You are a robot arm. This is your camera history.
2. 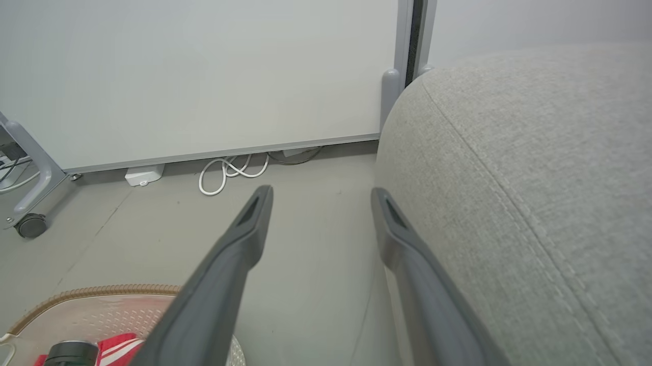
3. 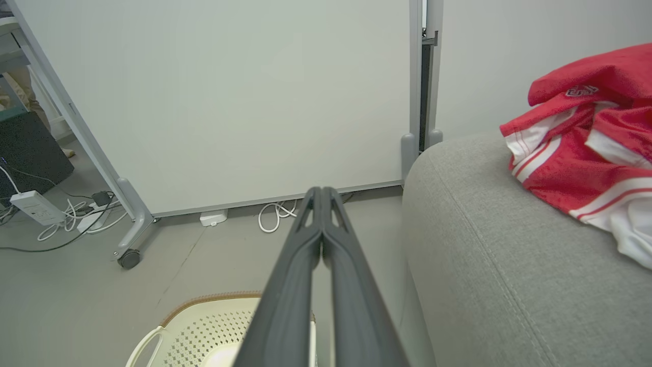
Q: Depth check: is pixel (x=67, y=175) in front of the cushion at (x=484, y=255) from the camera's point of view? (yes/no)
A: No
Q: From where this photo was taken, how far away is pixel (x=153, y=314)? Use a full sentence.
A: The depth at pixel (x=153, y=314) is 64.6 cm.
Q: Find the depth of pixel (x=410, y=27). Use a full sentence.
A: Relative to the camera, pixel (x=410, y=27) sits at a depth of 58.6 cm.
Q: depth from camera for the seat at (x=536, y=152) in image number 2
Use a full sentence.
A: Looking through the camera, the seat at (x=536, y=152) in image number 2 is about 13.9 cm away.
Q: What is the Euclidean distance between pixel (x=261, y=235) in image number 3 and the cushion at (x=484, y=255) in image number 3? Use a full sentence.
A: The direct distance between pixel (x=261, y=235) in image number 3 and the cushion at (x=484, y=255) in image number 3 works out to 70.1 cm.
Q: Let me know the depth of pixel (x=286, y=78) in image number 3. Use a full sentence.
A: Along the camera's viewing axis, pixel (x=286, y=78) in image number 3 is 65.3 cm out.
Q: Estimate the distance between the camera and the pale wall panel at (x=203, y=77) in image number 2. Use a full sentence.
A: The estimated depth of the pale wall panel at (x=203, y=77) in image number 2 from the camera is 54.1 cm.
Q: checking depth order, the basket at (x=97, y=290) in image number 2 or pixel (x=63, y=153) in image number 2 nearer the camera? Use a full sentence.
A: Comparing the basket at (x=97, y=290) in image number 2 with pixel (x=63, y=153) in image number 2, the nearer to the camera is the basket at (x=97, y=290) in image number 2.
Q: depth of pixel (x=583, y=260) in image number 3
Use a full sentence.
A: From where the picture was taken, pixel (x=583, y=260) in image number 3 is about 20.0 cm away.
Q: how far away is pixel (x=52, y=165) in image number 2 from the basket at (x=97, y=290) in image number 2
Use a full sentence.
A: The basket at (x=97, y=290) in image number 2 and pixel (x=52, y=165) in image number 2 sit about 62.9 cm from each other.
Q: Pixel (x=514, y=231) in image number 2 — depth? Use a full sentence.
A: The estimated depth of pixel (x=514, y=231) in image number 2 from the camera is 12.2 cm.
